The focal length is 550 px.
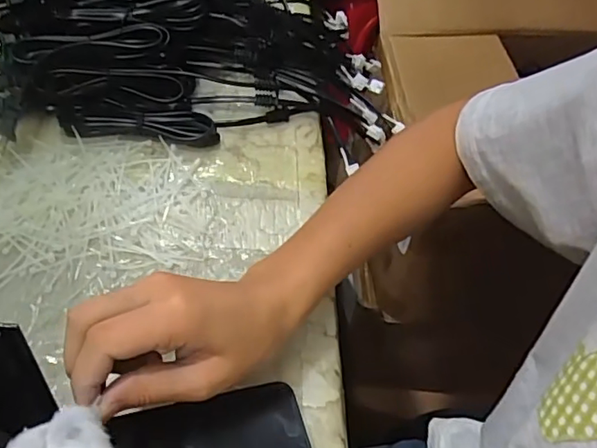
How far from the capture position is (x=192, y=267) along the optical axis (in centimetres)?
41.3

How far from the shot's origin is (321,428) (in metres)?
0.348

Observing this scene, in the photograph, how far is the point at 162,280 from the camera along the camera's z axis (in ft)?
0.932

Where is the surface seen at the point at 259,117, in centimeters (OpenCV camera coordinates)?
(-3.9, -10.3, 52.6)

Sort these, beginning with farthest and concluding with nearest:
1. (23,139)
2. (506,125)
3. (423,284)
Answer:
(423,284) > (23,139) > (506,125)

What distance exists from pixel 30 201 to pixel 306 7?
40.8 cm

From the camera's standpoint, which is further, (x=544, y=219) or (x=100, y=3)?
(x=100, y=3)

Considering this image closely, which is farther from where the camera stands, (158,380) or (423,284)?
(423,284)

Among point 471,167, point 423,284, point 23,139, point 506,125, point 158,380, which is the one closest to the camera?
point 158,380

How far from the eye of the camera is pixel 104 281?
0.396m

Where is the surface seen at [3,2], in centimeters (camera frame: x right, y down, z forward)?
(-27.2, -20.5, 47.1)

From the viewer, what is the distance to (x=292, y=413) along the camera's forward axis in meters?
0.341

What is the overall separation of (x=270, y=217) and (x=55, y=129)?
0.221 meters

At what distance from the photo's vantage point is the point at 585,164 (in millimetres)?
327

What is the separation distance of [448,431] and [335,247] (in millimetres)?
220

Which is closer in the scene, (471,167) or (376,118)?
(471,167)

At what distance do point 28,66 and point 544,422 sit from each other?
18.61 inches

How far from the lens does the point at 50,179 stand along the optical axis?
1.446 ft

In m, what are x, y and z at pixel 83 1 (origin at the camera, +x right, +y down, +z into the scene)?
(-0.207, -0.214, 0.499)

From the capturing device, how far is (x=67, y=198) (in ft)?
1.409

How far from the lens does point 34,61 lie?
0.471 meters

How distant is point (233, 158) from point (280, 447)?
25.5 cm

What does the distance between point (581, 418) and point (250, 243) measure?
241 mm
